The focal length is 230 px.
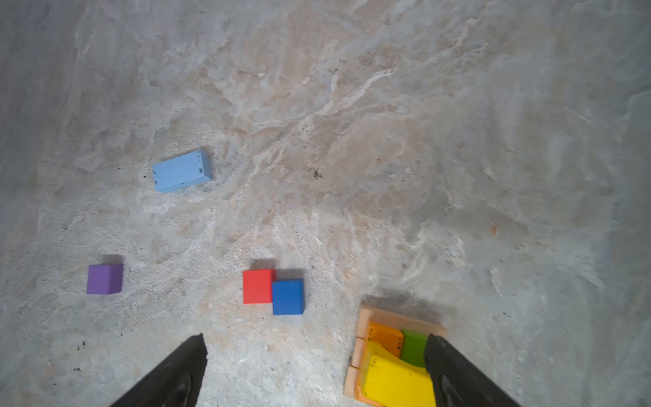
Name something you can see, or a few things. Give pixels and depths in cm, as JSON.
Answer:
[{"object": "green brick", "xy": [414, 347], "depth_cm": 18.7}]

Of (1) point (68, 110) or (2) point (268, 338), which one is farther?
(1) point (68, 110)

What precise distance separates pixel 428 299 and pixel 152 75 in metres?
0.400

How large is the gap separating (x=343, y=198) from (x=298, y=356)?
6.11 inches

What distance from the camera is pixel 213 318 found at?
0.245 metres

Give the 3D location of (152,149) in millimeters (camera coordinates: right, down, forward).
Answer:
(-195, -80, 276)

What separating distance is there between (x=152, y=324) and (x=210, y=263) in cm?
9.0

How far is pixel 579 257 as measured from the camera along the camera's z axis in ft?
0.663

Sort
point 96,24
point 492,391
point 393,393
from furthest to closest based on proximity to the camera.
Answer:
1. point 96,24
2. point 393,393
3. point 492,391

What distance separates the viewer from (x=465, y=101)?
23.0 cm

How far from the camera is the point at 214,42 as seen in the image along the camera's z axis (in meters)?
0.279

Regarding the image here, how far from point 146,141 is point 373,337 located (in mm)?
324

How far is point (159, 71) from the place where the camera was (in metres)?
0.286

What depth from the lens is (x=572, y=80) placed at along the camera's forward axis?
218mm

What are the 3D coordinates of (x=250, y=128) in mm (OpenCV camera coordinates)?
(-73, -97, 261)

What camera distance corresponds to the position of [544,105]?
21.9 centimetres

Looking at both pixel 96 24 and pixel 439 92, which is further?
pixel 96 24

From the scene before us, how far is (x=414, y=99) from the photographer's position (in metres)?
0.237
